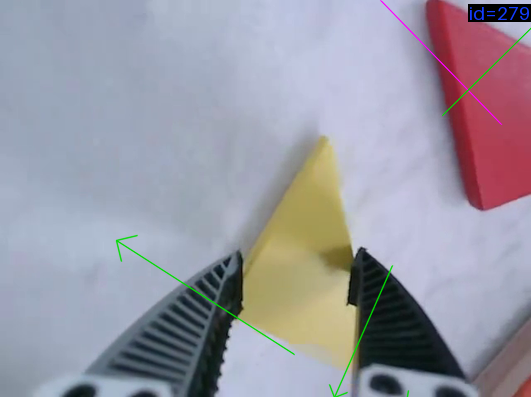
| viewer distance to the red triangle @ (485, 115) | 121 millimetres |
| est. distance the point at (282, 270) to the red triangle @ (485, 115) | 83 millimetres |
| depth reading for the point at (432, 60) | 120 millimetres |
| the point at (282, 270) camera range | 126 millimetres |
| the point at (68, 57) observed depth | 114 millimetres |
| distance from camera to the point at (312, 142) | 125 millimetres |
